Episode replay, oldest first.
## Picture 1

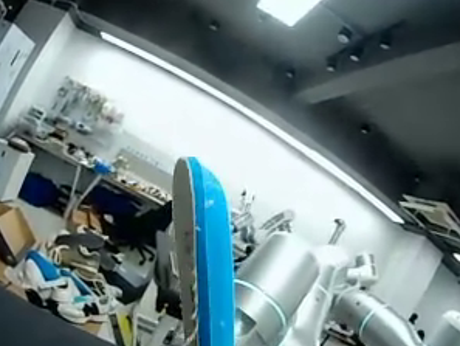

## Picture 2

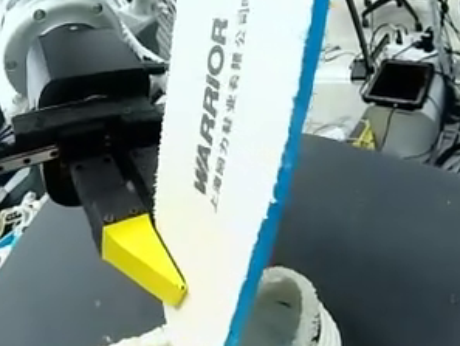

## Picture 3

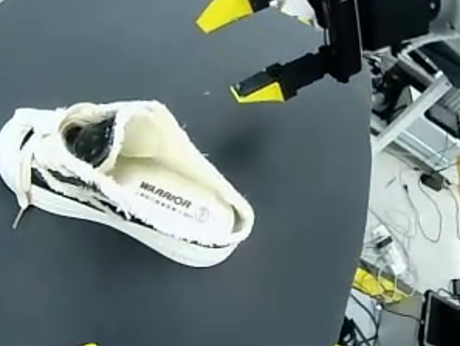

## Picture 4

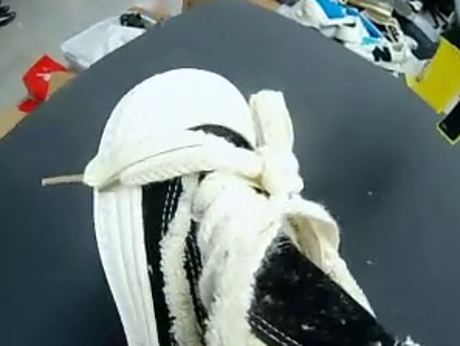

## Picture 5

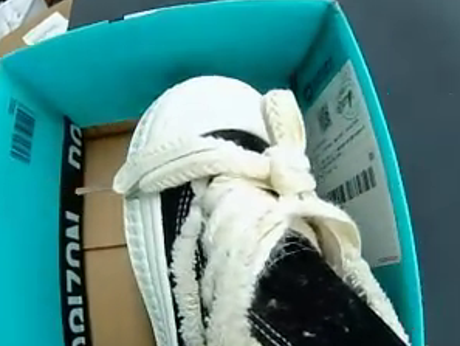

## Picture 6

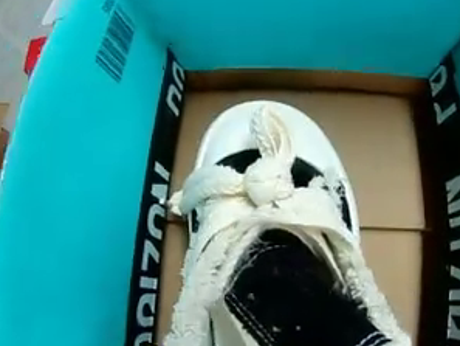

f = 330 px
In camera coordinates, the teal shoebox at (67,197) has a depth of 0.4 ft.
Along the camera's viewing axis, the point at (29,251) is 0.3 ft out.
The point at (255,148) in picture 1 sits 16.8 ft from the camera.
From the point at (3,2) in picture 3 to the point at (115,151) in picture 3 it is 1.7 ft.
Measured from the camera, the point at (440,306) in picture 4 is 1.1 ft away.
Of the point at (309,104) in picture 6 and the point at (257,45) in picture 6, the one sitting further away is the point at (309,104) in picture 6.
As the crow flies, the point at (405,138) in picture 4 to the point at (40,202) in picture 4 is 1.7 ft.
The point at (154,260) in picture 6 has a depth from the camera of 0.6 ft.
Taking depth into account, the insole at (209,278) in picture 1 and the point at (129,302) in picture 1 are 5.3 ft apart.
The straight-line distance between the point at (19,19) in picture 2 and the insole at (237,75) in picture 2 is 0.7 ft.
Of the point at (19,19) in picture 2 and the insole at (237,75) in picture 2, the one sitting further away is the point at (19,19) in picture 2.
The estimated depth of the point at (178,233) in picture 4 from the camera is 0.4 ft.
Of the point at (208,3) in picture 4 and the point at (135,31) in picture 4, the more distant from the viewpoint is the point at (135,31) in picture 4.
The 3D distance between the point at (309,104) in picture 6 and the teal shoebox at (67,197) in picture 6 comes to 0.6 ft.
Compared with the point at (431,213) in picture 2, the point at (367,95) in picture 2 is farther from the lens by 2.4 ft.
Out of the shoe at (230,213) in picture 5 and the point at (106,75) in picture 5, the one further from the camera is the point at (106,75) in picture 5.
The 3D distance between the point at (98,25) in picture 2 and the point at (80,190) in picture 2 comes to 0.5 ft.
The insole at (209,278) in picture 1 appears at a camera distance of 0.3 ft.
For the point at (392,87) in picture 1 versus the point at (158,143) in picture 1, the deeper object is the point at (158,143) in picture 1.
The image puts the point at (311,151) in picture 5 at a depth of 0.7 ft.
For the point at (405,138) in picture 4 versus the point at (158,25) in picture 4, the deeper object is the point at (158,25) in picture 4.
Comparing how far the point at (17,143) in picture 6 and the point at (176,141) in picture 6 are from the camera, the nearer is the point at (17,143) in picture 6.
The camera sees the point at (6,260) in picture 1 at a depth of 3.8 ft.
